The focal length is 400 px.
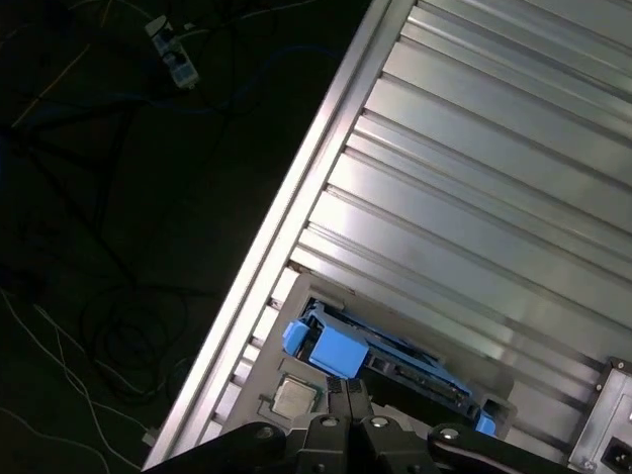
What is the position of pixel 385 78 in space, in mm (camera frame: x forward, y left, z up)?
(384, -67, 152)

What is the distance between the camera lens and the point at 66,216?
123.3 cm

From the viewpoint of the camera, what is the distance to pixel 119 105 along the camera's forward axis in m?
1.09

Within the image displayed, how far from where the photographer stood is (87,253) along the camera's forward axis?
1227 millimetres

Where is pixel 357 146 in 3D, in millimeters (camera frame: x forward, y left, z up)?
(377, -39, 85)

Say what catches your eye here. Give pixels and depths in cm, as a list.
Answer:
- ribbed desk (480, 197): 37.0 cm
- disk (410, 368): 22.2 cm

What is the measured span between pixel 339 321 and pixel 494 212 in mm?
207

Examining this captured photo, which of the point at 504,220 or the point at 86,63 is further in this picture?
the point at 86,63

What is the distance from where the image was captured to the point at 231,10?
1.25 metres

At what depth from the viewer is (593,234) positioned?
1.194ft

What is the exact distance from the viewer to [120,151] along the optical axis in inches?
48.58

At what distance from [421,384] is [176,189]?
45.02 inches

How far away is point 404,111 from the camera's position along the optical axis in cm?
37.8

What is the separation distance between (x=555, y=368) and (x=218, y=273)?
0.99 metres

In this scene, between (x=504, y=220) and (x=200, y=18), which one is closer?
(x=504, y=220)

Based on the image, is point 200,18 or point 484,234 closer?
point 484,234

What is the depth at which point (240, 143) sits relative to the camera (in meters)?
1.23

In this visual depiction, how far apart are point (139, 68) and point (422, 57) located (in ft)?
3.71
